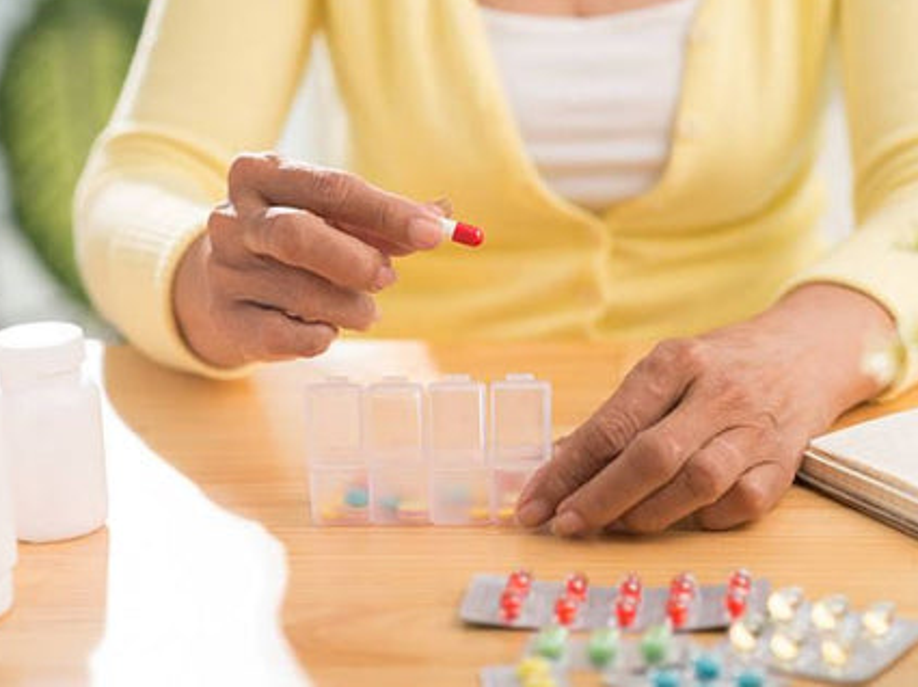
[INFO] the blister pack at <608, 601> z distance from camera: 85.8 centimeters.
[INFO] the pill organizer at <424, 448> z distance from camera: 93.3 centimeters.
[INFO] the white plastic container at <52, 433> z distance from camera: 90.8 centimeters.
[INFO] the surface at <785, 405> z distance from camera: 96.5 centimeters.
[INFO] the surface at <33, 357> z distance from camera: 89.6 centimeters.
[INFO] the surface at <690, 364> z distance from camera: 95.1 centimeters.
